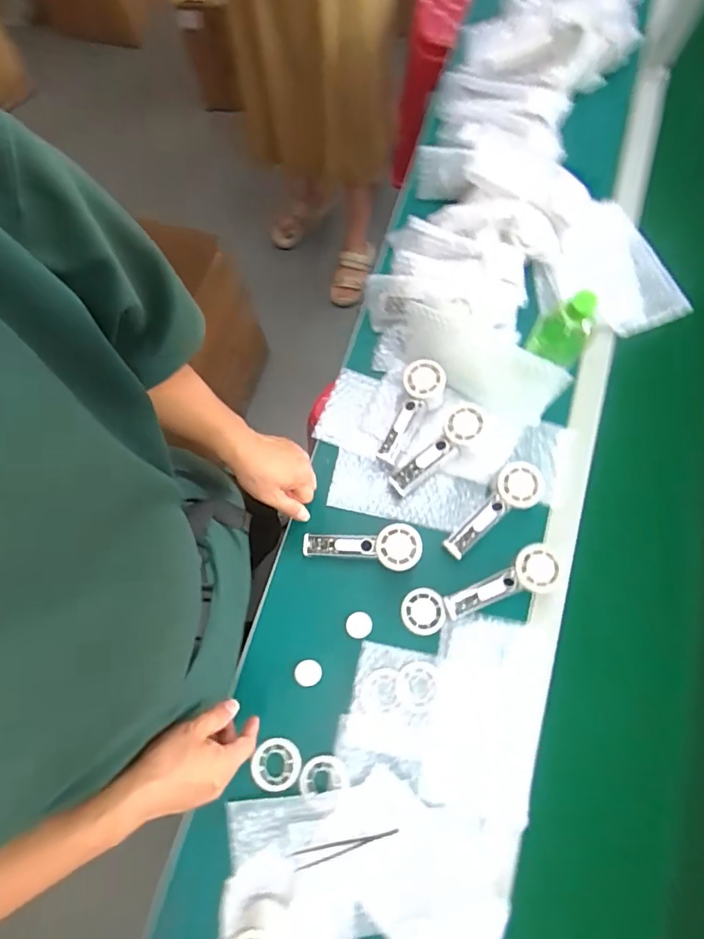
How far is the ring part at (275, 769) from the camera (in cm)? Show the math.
Endpoints: (275, 737), (275, 793)
Actual size ~ 6.9 cm
Apparent size = 793 - 737 = 56 px
Focal length ~ 490 px
Distance from the camera = focal length * actual size / apparent size = 490 * 6.9 / 56 = 60.4 cm
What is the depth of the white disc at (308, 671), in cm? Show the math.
Endpoints: (308, 659), (308, 688)
Actual size ~ 3.7 cm
Apparent size = 688 - 659 = 29 px
Distance from the camera = focal length * actual size / apparent size = 490 * 3.7 / 29 = 62.5 cm
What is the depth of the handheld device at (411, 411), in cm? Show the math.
Endpoints: (428, 359), (392, 466)
Actual size ~ 15.9 cm
Apparent size = sqrt((428 - 392)**2 + (466 - 359)**2) = 113 px
Distance from the camera = focal length * actual size / apparent size = 490 * 15.9 / 113 = 68.9 cm
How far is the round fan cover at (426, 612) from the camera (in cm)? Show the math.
Endpoints: (423, 587), (423, 636)
Actual size ~ 6.5 cm
Apparent size = 636 - 587 = 49 px
Distance from the camera = focal length * actual size / apparent size = 490 * 6.5 / 49 = 65.0 cm
